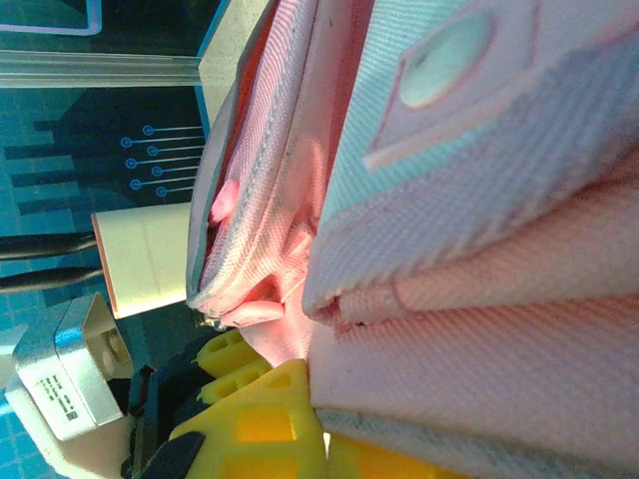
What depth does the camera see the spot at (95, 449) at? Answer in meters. 0.165 m
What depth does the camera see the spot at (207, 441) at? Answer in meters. 0.060 m
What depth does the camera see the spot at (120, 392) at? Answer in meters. 0.164 m
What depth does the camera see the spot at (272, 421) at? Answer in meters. 0.070 m
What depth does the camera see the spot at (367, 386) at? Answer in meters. 0.062 m
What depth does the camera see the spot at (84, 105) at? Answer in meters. 0.637 m
